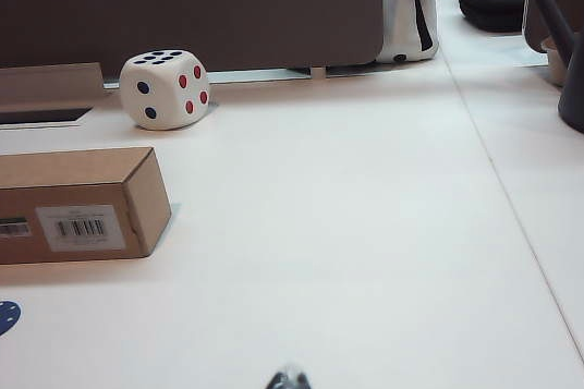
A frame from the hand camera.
Prompt: Would the gripper, opening to 5.3 centimetres, be too small for the large white die?
Response: Yes.

Prompt: If the robot picked up the large white die, which way would it have to carry it in the image to reach the rectangular box at column 80, row 205, down or up?
Response: Down.

Prompt: Is it left or right that the large white die needs to move in order to be horizontally centred in the image?
Response: Right.

Prompt: Determine whether the rectangular box at column 80, row 205 must move left or right to become horizontally centred in the image.
Response: Right.

